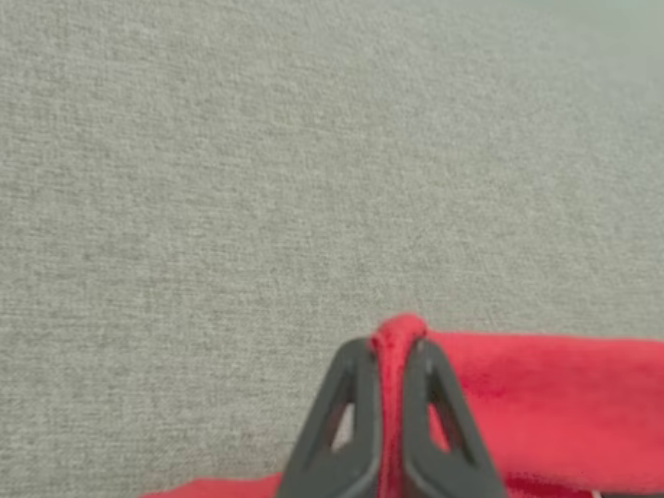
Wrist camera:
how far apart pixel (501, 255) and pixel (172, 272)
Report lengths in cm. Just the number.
12.3
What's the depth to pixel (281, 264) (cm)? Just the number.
21.7
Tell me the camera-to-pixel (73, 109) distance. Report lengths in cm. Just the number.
22.1
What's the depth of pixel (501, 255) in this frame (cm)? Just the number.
25.9
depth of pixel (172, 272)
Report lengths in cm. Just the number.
20.0
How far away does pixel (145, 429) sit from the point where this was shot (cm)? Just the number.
17.1
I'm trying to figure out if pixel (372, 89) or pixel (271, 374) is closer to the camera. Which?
pixel (271, 374)
